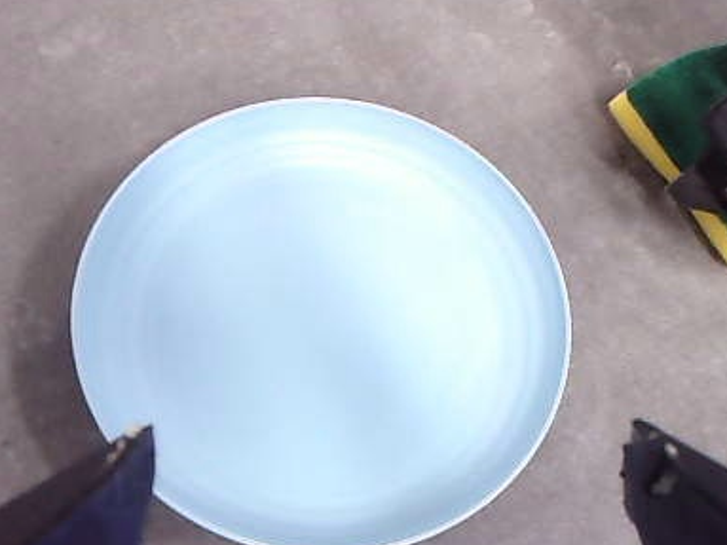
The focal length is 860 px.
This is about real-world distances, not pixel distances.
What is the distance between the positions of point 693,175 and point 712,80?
0.179ft

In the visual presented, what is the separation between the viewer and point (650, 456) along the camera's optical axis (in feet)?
0.33

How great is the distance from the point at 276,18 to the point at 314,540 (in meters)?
0.27

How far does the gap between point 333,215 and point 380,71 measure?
94mm

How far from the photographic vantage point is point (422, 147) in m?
0.40

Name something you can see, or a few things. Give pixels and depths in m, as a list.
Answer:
- plate (321,323): 0.371 m

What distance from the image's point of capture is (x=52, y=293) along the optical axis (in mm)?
368

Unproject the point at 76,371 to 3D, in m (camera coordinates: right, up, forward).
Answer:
(-0.116, -0.040, 0.354)

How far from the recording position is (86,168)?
15.60 inches

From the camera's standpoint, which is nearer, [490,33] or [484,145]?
[484,145]

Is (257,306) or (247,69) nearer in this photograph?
(257,306)

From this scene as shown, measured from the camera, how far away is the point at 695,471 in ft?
0.29

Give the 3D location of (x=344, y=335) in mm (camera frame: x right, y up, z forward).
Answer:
(-8, -27, 370)

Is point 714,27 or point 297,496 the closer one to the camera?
point 297,496

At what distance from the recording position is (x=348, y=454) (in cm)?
34.8

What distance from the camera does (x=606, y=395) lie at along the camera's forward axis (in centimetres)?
37.7

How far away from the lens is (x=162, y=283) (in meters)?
0.37

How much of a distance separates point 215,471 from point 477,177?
17.4 cm
